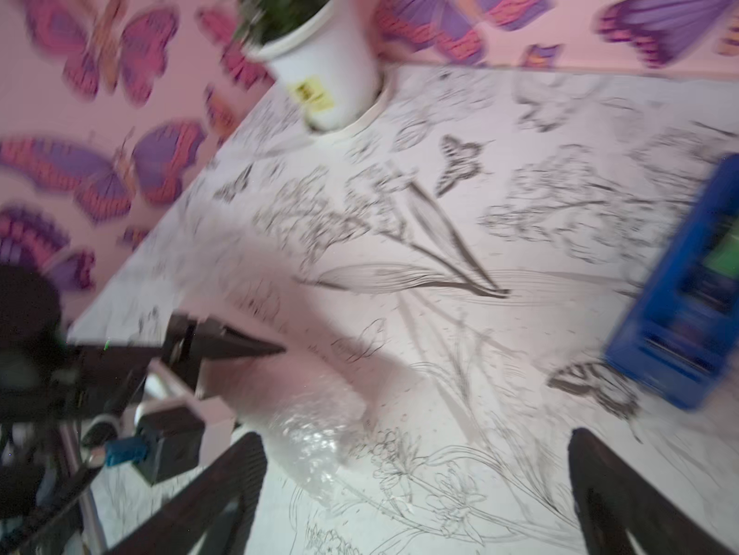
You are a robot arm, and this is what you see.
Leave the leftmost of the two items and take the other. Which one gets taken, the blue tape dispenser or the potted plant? the blue tape dispenser
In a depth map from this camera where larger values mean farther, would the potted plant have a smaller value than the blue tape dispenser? no
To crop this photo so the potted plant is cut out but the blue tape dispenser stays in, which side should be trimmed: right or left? left
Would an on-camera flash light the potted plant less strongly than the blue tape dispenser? yes
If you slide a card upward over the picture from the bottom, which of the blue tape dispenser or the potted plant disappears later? the potted plant
